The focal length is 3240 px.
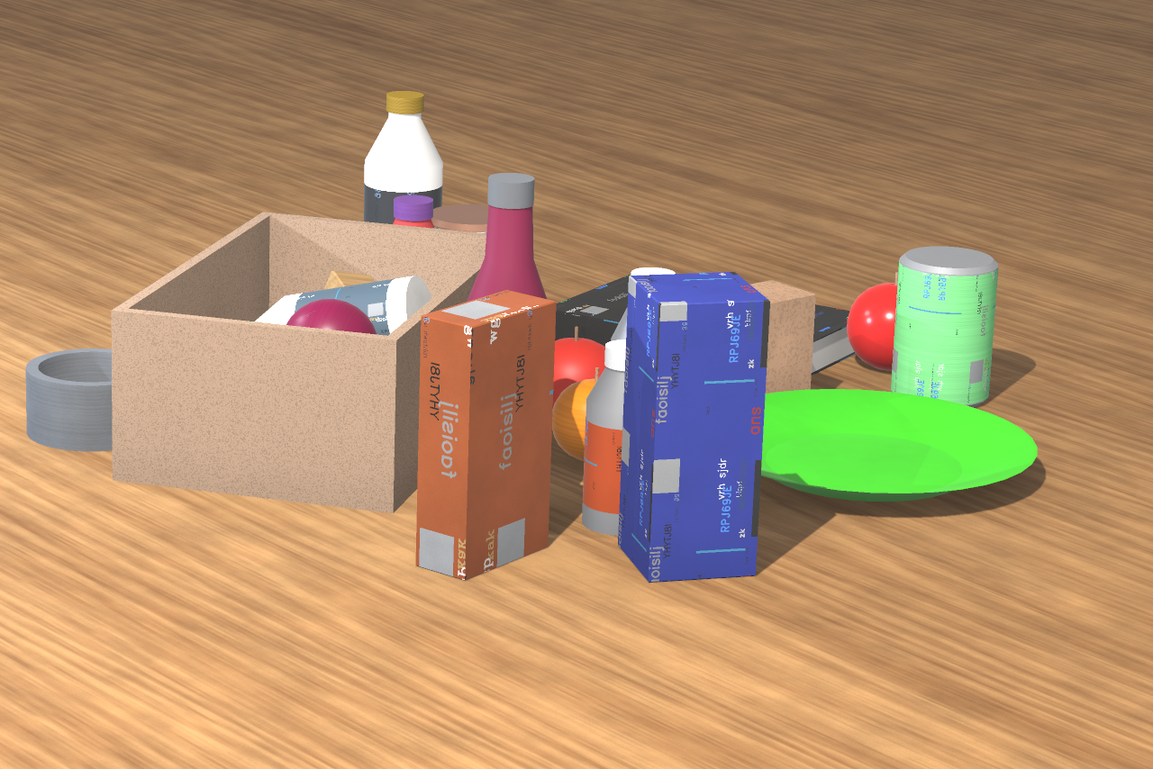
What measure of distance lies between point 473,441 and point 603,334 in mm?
535

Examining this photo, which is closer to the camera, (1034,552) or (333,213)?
(1034,552)

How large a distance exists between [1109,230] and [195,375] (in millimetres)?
1126

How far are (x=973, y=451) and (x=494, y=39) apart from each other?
1.61 m

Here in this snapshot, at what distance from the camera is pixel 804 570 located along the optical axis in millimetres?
2080

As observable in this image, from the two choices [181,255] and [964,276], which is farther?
[181,255]

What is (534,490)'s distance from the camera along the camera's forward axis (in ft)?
6.82

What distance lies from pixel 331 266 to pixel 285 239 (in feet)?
0.13

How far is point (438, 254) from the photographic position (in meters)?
2.42

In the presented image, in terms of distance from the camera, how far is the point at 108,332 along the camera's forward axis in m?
2.55

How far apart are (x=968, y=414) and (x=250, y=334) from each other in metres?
0.54

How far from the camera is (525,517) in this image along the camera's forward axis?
207.8 cm

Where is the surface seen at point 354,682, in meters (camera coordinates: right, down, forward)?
(-0.128, 0.172, 1.872)

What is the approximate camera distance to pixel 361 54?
368.5 centimetres

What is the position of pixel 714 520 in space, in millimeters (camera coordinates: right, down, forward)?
(87, 86, 2047)

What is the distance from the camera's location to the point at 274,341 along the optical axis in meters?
2.15

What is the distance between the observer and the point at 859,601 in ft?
6.65

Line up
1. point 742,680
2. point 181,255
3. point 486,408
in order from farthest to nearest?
point 181,255, point 486,408, point 742,680

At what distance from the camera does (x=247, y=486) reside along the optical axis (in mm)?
2181

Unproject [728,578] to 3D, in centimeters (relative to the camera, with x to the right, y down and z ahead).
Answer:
(9.7, 12.3, 206.1)

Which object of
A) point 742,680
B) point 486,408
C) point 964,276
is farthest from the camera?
point 964,276

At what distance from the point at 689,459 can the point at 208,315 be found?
0.46 m

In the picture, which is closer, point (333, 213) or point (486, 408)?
point (486, 408)
